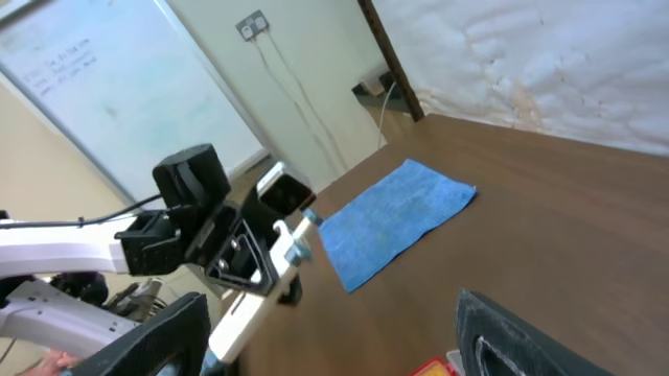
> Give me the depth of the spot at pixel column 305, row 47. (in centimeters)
The depth is 158.5 centimeters.
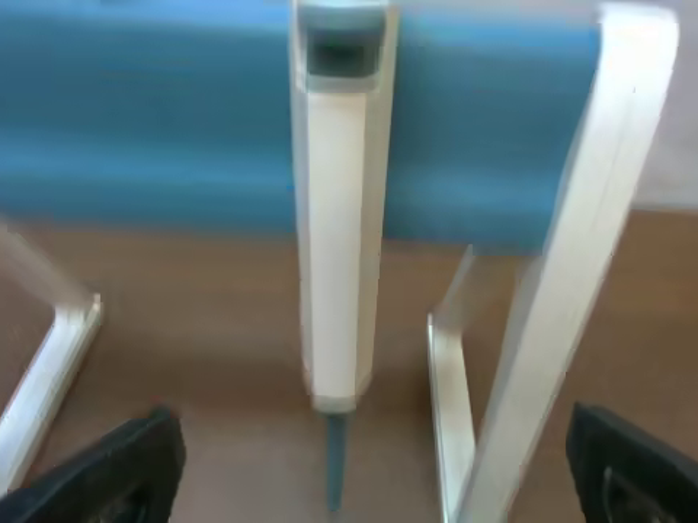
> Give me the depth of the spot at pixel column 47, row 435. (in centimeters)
The depth is 32.7 centimeters.
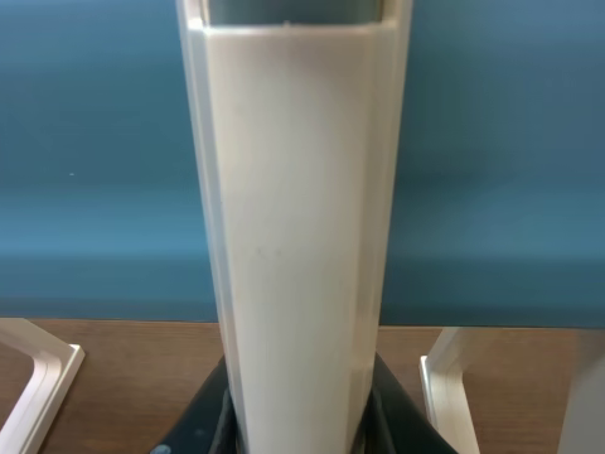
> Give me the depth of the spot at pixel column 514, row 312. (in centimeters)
The depth is 8.6 centimeters.
